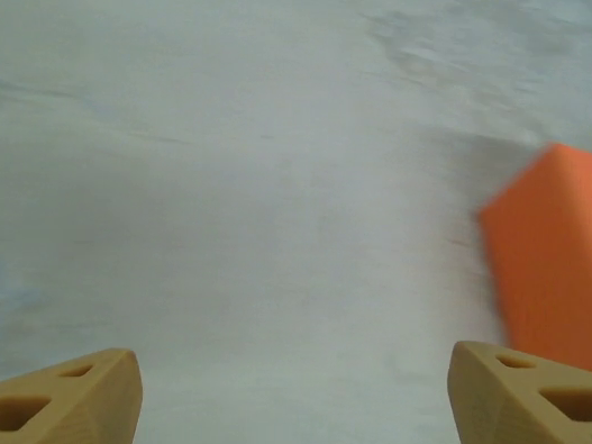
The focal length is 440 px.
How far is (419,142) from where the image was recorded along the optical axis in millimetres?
308

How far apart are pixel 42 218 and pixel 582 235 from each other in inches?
10.34

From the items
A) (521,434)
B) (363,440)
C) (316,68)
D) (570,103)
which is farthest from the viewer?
(570,103)

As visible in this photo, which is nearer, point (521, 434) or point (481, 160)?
point (521, 434)

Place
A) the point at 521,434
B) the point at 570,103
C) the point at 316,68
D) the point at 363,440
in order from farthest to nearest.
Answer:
1. the point at 570,103
2. the point at 316,68
3. the point at 363,440
4. the point at 521,434

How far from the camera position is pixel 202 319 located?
208 mm

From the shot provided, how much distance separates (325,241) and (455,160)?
5.07 inches

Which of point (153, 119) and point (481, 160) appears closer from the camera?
point (153, 119)

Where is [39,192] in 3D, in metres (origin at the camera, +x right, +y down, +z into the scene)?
(-0.124, -0.014, 0.207)

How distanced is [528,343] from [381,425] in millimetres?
98

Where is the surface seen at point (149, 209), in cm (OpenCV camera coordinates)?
(-7.5, -0.6, 22.2)

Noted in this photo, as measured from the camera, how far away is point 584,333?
213mm

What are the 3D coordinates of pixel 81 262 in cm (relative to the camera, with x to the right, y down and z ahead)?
(-9.9, 1.9, 20.1)

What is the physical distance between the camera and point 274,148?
26.4 cm

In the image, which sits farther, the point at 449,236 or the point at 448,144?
the point at 448,144

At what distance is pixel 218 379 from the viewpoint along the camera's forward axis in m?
0.20

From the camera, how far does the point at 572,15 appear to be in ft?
1.55

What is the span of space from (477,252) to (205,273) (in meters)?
0.17

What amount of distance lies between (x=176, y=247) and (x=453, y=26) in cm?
32.3

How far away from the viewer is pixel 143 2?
0.916 ft

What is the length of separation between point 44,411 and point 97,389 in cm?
1.0

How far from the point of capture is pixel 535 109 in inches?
14.66

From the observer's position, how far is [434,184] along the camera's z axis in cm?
29.5
